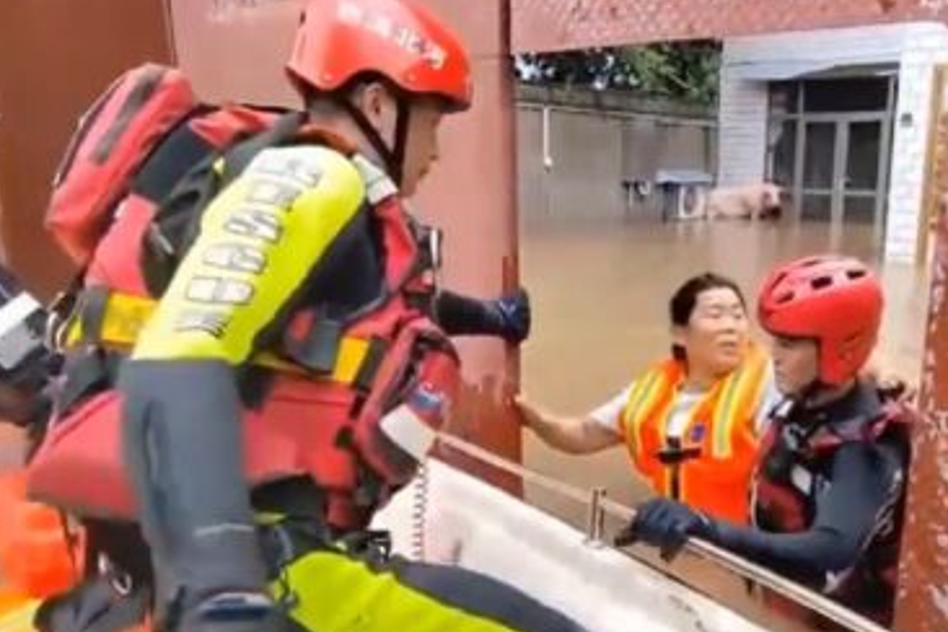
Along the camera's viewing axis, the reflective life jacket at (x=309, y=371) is 4.8ft out.
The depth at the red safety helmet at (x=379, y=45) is 5.2ft.
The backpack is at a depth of 4.9ft.
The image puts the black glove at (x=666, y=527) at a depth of 6.2ft.
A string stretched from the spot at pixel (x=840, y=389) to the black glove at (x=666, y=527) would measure 2.0ft.
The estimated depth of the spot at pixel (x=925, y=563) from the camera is 5.8ft.
